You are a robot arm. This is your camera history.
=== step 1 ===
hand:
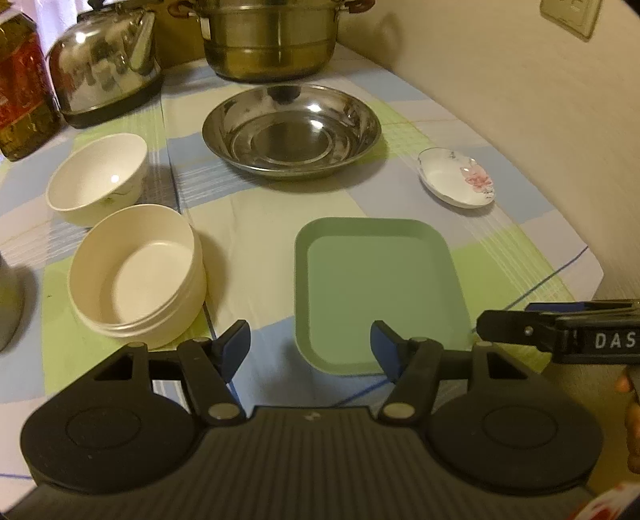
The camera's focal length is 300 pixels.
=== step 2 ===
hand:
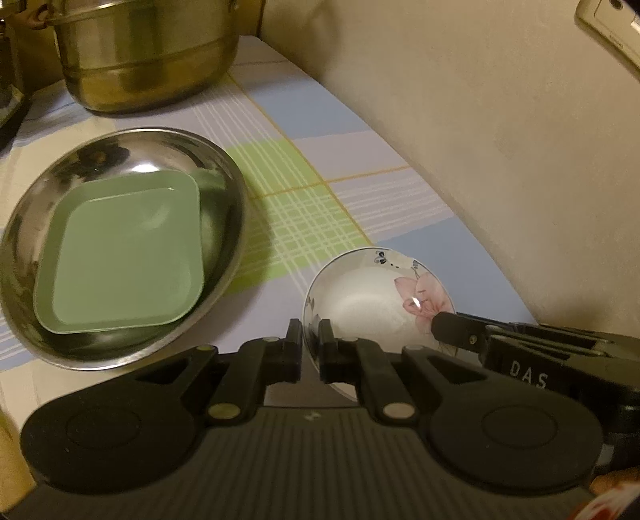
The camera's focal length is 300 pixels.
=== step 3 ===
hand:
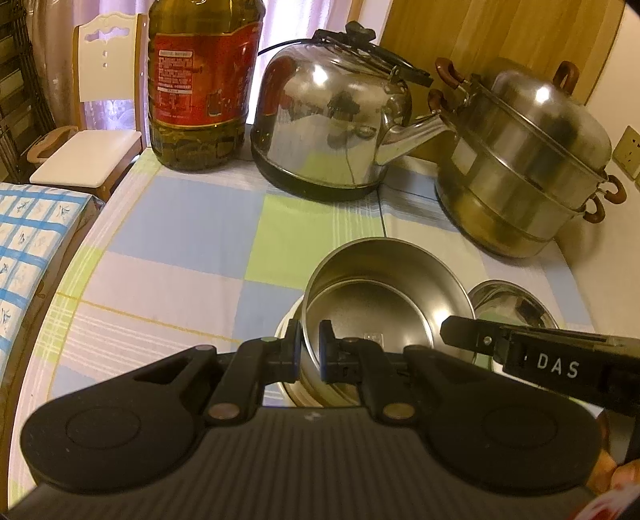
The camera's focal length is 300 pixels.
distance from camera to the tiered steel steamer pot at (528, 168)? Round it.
0.31 m
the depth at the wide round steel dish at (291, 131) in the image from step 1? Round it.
0.36 m
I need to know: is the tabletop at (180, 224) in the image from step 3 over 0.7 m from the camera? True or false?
false
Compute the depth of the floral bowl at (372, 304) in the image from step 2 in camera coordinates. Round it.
0.19 m
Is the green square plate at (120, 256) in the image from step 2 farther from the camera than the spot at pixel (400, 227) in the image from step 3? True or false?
false
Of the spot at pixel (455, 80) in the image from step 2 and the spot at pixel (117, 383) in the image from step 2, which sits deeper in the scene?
the spot at pixel (455, 80) in the image from step 2
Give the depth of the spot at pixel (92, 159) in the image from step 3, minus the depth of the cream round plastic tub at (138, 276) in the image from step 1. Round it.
0.63 m
